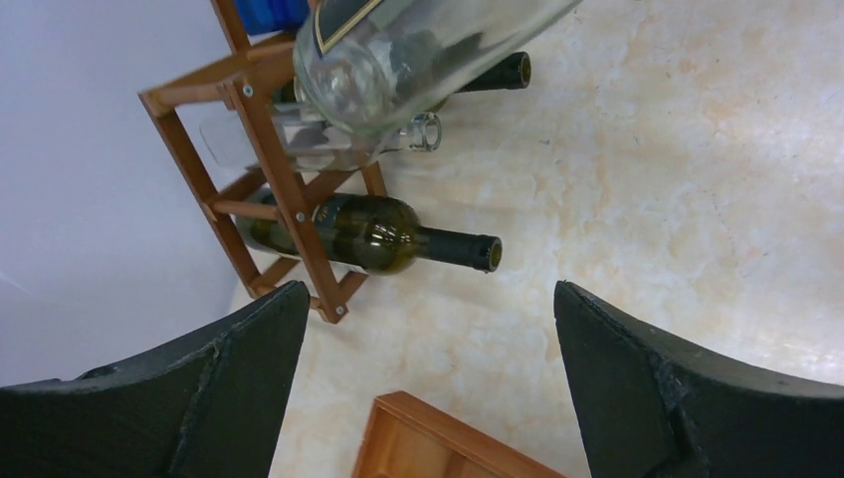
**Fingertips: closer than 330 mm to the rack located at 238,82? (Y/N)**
Y.

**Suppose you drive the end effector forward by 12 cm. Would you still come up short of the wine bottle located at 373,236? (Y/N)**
Y.

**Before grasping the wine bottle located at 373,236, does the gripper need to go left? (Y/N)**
Y.

